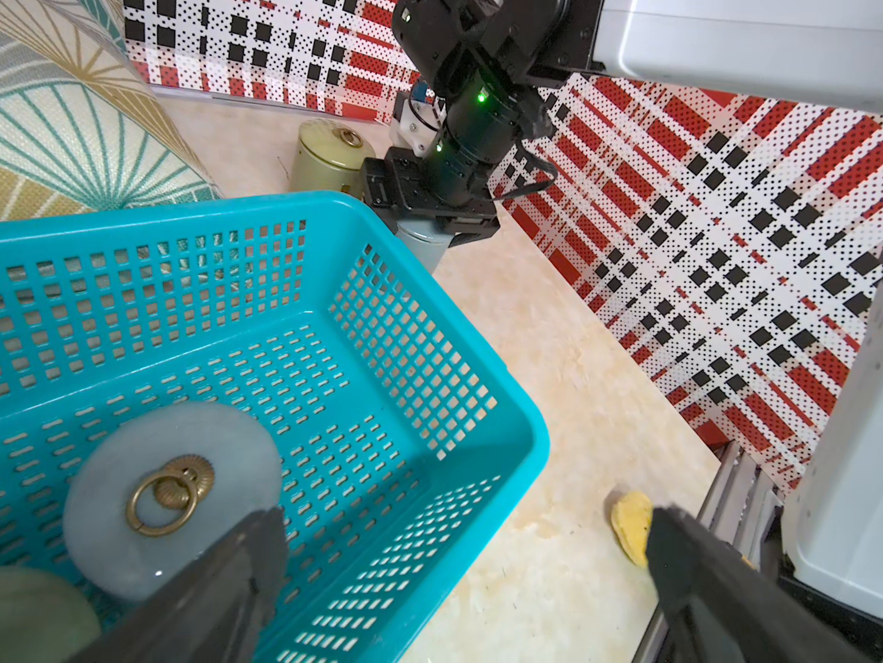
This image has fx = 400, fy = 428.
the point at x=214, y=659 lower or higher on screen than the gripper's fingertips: lower
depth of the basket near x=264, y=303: 0.331 metres
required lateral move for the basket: left
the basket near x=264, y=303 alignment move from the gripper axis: 0.167 metres to the left, then 0.060 metres down
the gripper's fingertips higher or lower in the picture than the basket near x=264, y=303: lower
